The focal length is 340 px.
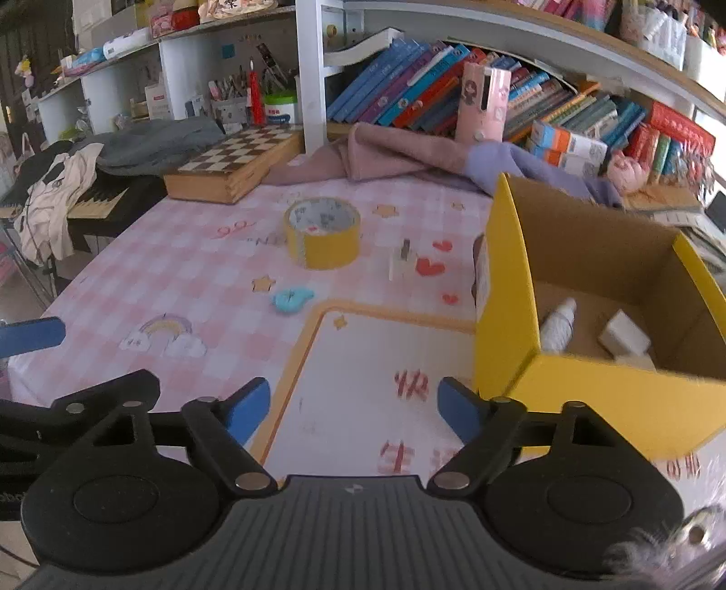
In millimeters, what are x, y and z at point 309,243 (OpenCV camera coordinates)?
(-43, -62, 346)

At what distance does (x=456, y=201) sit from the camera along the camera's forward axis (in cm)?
48.1

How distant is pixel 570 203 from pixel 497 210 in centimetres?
8.6

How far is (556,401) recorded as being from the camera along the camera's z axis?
15.9cm

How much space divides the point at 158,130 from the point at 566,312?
80.3 centimetres

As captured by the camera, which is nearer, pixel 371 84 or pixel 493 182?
pixel 493 182

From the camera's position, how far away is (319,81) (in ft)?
1.69

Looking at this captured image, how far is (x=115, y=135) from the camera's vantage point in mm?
607

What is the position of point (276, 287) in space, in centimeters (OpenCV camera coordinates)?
(-7.9, -1.5, 34.8)

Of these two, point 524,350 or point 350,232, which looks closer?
point 524,350

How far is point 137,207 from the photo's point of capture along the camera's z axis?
49.3 centimetres

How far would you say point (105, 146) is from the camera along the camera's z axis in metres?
0.58

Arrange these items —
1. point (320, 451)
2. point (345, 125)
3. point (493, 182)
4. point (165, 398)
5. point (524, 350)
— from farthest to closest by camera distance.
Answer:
point (345, 125), point (493, 182), point (165, 398), point (320, 451), point (524, 350)

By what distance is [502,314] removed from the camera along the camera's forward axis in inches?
8.42

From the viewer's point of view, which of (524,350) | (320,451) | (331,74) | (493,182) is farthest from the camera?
(331,74)

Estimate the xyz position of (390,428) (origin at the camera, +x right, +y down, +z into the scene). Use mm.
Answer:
(29, 94, 239)

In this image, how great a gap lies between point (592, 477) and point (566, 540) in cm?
1.9

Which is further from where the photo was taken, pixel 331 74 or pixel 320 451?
pixel 331 74

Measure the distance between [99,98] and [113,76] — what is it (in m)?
0.09

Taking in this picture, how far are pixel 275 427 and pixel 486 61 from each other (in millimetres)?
666

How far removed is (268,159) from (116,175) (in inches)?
14.63

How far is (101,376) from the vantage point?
26.2 cm

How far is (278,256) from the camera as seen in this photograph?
0.39m
